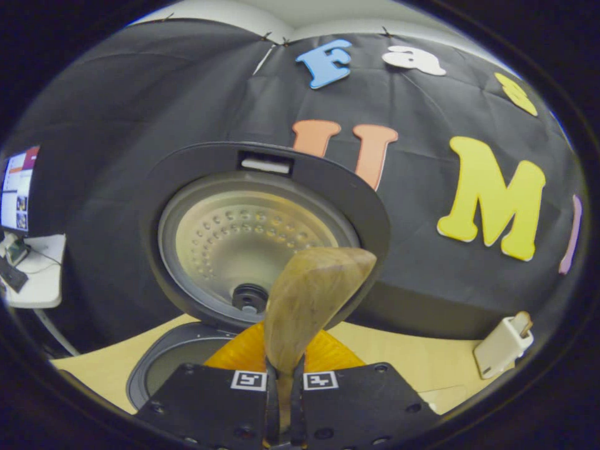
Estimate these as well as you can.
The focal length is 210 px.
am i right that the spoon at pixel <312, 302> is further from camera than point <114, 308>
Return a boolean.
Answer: False
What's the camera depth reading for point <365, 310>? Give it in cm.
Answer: 55.5
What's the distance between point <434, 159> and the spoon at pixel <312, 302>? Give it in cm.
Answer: 56.8
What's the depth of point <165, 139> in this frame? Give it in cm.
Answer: 54.1
